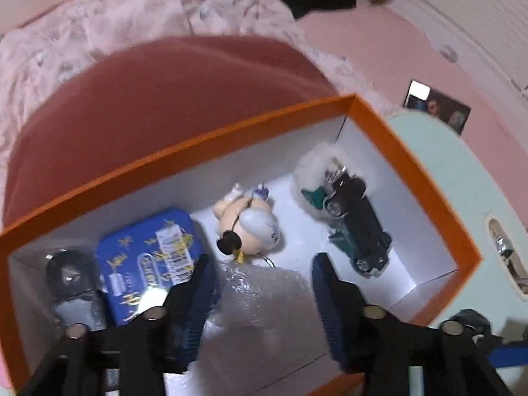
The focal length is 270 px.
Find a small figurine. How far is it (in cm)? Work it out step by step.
Position in the image: (247, 228)
Endpoints: (217, 229), (272, 213)
Size in the image = sqrt((272 - 217)^2 + (229 - 213)^2) = 57 px
True size ≈ 3.2 cm
Distance = focal length * true size / size in the image = 270 * 3.2 / 57 = 15.2 cm
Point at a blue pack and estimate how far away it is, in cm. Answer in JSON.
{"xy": [157, 252], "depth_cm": 13.9}
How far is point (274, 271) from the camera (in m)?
0.140
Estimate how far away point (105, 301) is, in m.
0.122
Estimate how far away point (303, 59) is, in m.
0.221
